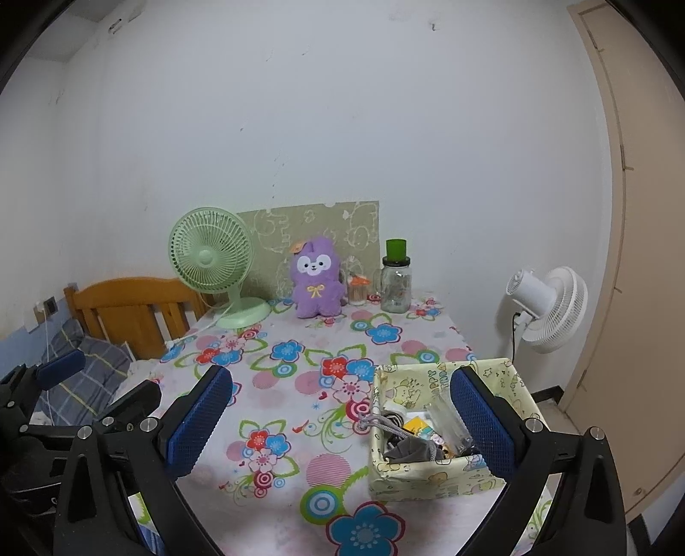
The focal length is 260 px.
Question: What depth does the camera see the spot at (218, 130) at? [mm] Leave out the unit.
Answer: 630

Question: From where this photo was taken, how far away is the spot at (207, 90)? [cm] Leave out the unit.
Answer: 56.9

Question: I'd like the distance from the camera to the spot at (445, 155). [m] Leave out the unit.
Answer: 0.659

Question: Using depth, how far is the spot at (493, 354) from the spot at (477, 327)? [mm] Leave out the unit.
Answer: 172

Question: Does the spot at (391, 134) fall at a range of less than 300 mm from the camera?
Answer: no

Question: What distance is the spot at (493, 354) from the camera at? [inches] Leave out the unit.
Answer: 35.9

